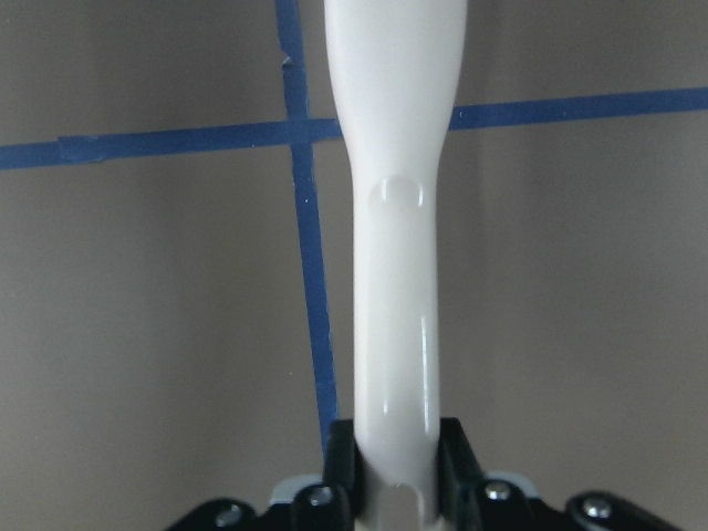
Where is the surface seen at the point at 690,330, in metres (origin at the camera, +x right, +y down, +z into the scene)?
(0.167, 0.035, 0.257)

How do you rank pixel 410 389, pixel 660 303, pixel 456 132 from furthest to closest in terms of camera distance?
pixel 660 303 → pixel 456 132 → pixel 410 389

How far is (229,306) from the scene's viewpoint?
9.35 inches

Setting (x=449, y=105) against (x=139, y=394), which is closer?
(x=449, y=105)

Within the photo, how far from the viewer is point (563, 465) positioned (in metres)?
0.269

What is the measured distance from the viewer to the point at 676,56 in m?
0.227

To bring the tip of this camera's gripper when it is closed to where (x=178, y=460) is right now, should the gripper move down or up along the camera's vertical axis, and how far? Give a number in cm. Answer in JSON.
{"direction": "down", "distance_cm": 3.9}

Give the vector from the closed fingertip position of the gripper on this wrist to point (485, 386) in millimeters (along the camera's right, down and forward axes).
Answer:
(51, 2, 96)

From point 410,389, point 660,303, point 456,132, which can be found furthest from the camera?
point 660,303

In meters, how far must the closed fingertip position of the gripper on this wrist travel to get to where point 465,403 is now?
0.106

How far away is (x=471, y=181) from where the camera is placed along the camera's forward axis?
0.233 m

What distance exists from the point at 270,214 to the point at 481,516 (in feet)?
0.519

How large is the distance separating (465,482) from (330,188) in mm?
142

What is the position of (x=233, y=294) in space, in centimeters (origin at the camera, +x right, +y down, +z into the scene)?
(-5.9, 1.5, 23.6)

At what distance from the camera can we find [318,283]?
238 mm

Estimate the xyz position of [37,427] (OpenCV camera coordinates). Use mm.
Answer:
(-155, 80, 244)

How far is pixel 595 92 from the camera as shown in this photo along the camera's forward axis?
0.228 m

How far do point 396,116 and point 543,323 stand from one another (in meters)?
0.146

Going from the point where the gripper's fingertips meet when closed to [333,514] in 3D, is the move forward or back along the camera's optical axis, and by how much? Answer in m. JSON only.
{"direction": "back", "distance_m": 0.054}

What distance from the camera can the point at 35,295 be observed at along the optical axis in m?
0.230

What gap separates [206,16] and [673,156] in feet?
0.712

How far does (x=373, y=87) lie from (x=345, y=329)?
0.125 meters

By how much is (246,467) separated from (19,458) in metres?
0.109

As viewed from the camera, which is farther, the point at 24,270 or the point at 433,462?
the point at 24,270

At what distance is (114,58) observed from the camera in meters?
0.211

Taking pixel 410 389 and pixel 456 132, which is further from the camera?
pixel 456 132

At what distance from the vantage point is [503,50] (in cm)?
22.1
